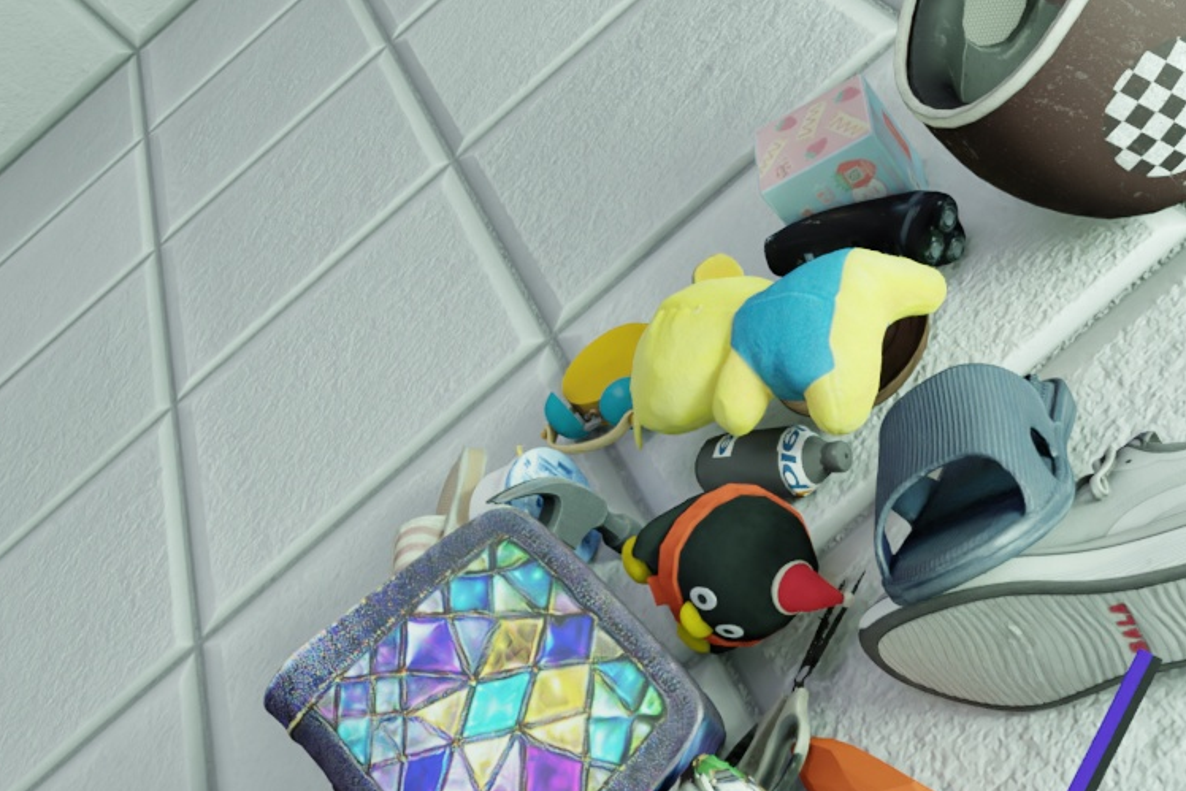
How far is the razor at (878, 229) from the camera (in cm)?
100.7
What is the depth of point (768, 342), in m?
0.902
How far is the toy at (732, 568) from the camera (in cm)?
85.8
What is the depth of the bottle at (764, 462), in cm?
94.3
